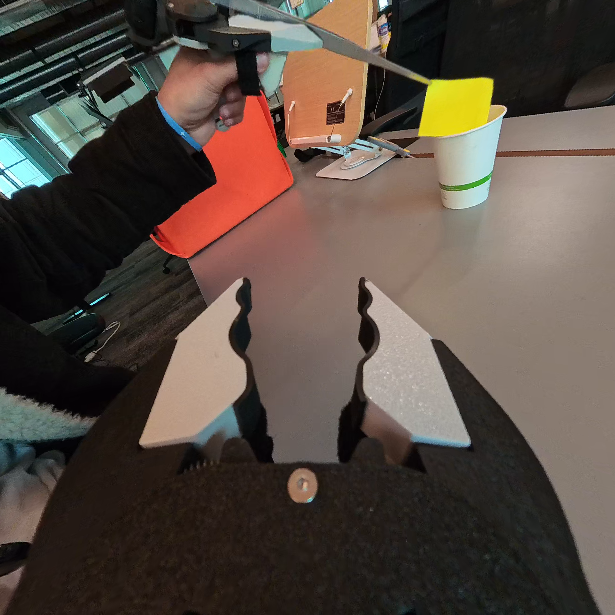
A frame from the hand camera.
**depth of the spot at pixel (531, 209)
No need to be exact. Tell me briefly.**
I'd estimate 34 centimeters.

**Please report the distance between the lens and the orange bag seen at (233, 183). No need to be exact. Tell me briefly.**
It's about 70 centimeters away.

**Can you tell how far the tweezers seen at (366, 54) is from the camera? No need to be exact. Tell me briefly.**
Roughly 30 centimeters from the viewpoint.

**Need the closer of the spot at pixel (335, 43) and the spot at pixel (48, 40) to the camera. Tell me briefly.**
Looks like the spot at pixel (335, 43).

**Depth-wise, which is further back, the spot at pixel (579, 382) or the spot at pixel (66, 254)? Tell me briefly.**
That's the spot at pixel (66, 254).

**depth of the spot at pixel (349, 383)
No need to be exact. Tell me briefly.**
Estimated at 26 centimeters.

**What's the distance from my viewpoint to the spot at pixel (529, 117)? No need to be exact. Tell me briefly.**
I'd say 53 centimeters.

